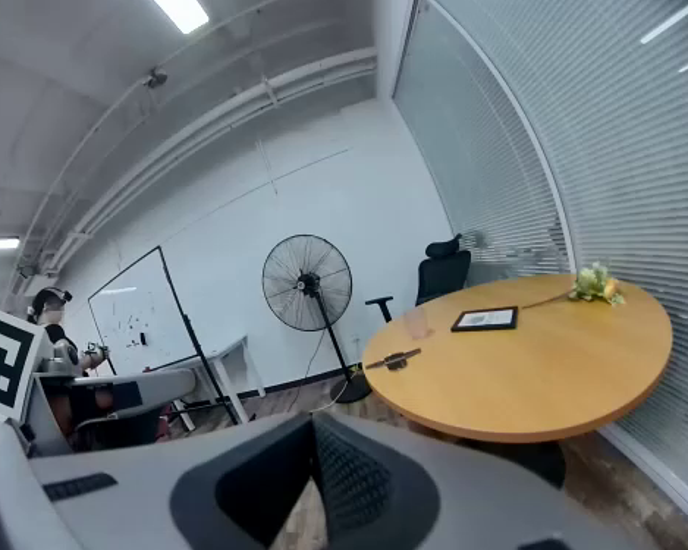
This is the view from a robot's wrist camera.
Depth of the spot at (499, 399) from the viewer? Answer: 33.4 cm
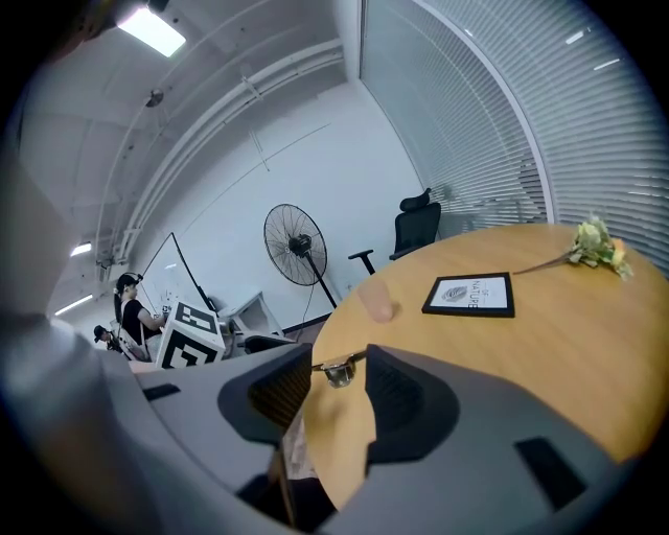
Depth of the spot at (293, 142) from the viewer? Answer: 145.7 cm
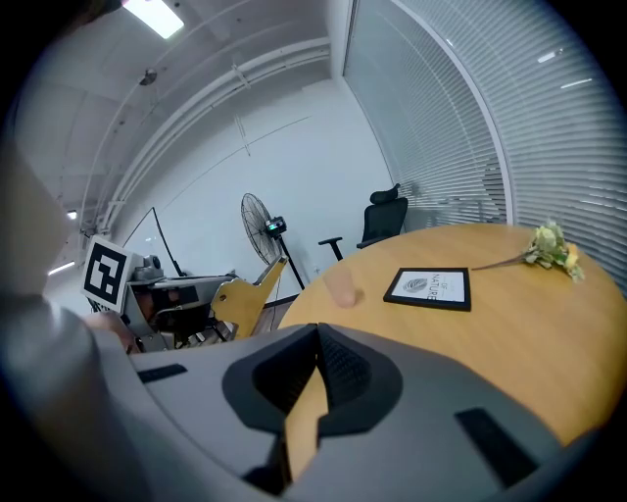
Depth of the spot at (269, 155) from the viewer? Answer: 150.8 cm
